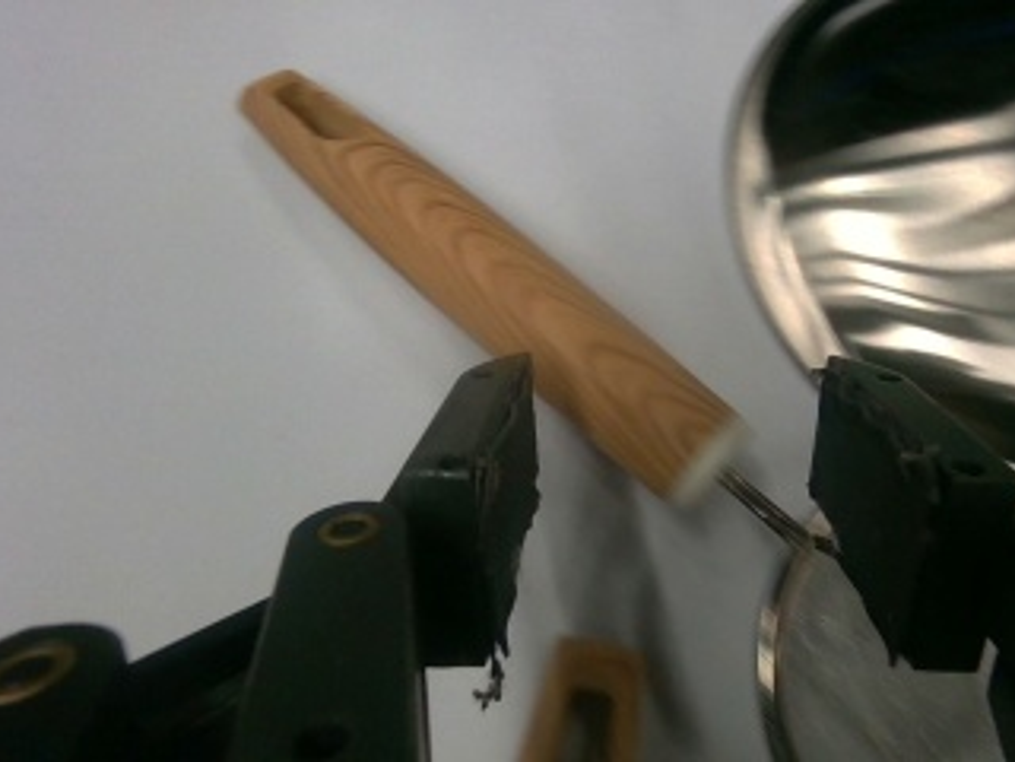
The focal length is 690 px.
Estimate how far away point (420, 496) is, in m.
0.073
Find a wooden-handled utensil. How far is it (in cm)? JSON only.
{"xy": [493, 287], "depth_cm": 12.9}
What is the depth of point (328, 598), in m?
0.060
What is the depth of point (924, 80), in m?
0.162
